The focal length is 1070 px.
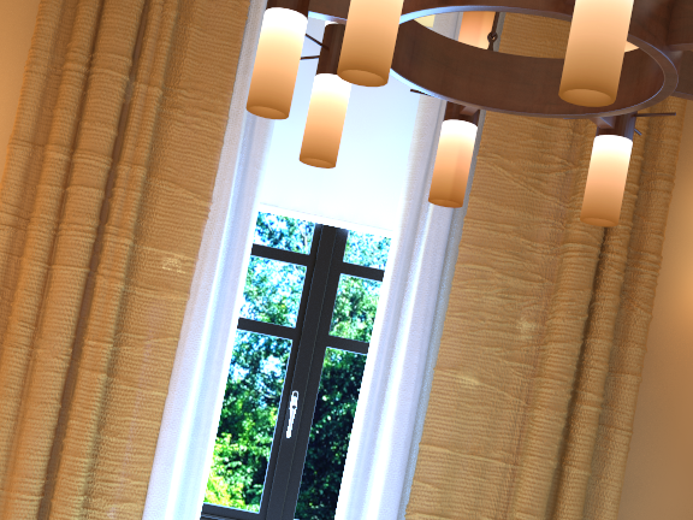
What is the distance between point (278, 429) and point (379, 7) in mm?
2642

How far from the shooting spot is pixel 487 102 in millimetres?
2504

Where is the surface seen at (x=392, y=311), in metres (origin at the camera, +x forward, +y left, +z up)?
(3.96, -0.17, -0.19)

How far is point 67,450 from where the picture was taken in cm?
362

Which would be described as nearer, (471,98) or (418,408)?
(471,98)

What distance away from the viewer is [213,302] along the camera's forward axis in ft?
12.7

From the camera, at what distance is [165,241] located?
3809mm

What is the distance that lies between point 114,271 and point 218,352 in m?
0.48

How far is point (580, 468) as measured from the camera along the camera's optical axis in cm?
385

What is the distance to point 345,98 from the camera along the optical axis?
249 cm

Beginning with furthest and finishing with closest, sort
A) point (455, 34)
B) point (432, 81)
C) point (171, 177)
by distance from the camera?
point (455, 34) → point (171, 177) → point (432, 81)

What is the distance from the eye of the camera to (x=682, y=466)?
4138mm

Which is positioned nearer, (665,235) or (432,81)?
(432,81)

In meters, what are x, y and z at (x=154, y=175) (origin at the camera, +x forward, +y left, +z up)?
(3.84, 0.69, 0.30)

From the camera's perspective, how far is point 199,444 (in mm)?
3807

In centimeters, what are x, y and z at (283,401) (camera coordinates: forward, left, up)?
(421, 25, -56)

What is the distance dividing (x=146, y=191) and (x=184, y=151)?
202 millimetres

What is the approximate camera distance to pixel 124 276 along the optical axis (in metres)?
3.74

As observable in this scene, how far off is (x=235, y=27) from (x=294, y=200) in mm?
720

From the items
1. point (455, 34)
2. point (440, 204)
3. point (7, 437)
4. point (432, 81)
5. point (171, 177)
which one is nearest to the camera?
point (432, 81)

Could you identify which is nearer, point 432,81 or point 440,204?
point 432,81

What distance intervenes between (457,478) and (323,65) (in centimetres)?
192

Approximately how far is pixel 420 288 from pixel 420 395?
40cm
